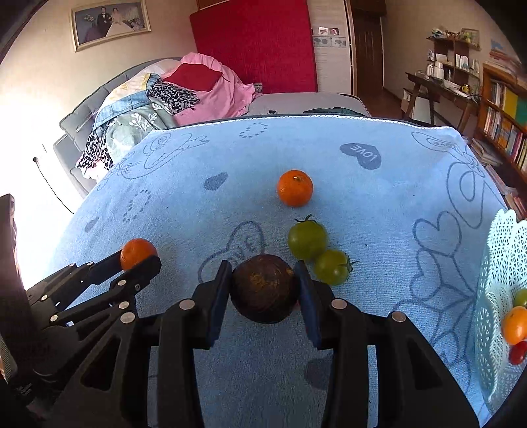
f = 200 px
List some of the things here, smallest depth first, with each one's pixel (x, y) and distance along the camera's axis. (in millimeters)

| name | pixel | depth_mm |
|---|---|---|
| green tomato | [333, 267] | 145 |
| green tomato | [307, 239] | 162 |
| red cushion | [195, 77] | 1371 |
| pink blanket | [229, 97] | 1477 |

